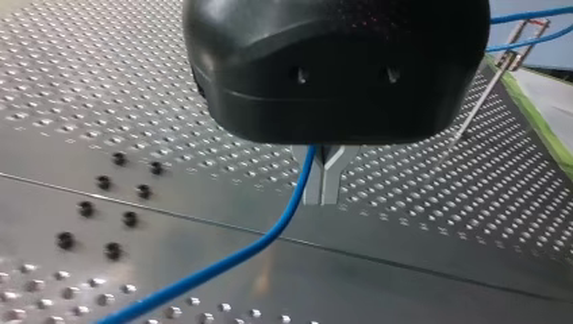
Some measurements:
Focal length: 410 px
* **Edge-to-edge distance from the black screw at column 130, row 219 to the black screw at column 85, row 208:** 2 cm
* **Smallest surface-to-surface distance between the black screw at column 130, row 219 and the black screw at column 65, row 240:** 3 cm
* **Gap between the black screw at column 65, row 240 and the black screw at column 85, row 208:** 2 cm
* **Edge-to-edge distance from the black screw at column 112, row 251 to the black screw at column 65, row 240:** 2 cm
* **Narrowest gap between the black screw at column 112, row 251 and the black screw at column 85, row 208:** 3 cm
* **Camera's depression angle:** 35°
